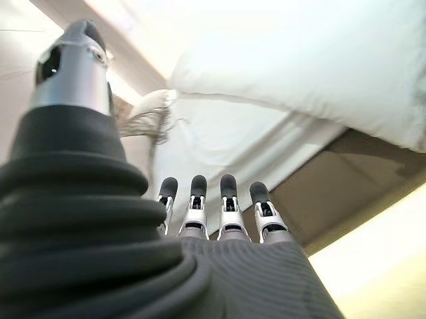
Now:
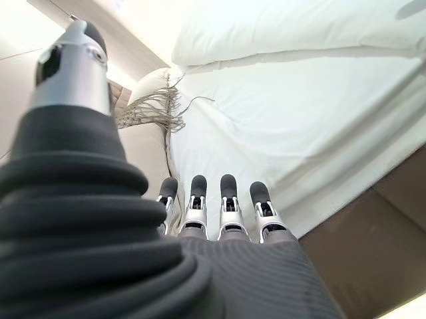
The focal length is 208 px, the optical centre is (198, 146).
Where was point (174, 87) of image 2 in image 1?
[168, 107]
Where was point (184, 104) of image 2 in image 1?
[171, 122]
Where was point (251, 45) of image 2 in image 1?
[214, 87]
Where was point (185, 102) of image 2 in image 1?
[172, 121]
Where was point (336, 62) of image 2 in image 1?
[254, 109]
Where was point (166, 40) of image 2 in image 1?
[171, 62]
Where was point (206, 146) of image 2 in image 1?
[176, 157]
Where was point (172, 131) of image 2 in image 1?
[158, 144]
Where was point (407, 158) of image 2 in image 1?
[292, 174]
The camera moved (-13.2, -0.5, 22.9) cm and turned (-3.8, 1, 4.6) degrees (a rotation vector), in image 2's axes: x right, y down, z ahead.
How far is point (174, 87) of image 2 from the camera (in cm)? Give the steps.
In image 1: (168, 107)
Lens distortion: small
With the camera's turn undone = (168, 107) rotated by (3.8, -1, -4.6) degrees = (160, 95)
Parallax in x = 160 - 174 = -14 px
Pixels from centre = 160 - 198 = -38 px
Depth = (focal length · move right - pixels from centre · move ahead) / parallax = (208 · (-13.2) - (-38) · 22.9) / (-14) = (-2745.6 - (-870.2)) / (-14) = -1875.4 / (-14) = 134.0 cm
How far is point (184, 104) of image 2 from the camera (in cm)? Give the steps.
In image 1: (171, 122)
Lens distortion: small
With the camera's turn undone = (171, 122) rotated by (3.8, -1, -4.6) degrees = (165, 110)
Parallax in x = 165 - 184 = -19 px
Pixels from centre = 165 - 198 = -33 px
Depth = (focal length · move right - pixels from centre · move ahead) / parallax = (208 · (-13.2) - (-33) · 22.9) / (-19) = (-2745.6 - (-755.7)) / (-19) = -1989.9 / (-19) = 104.7 cm
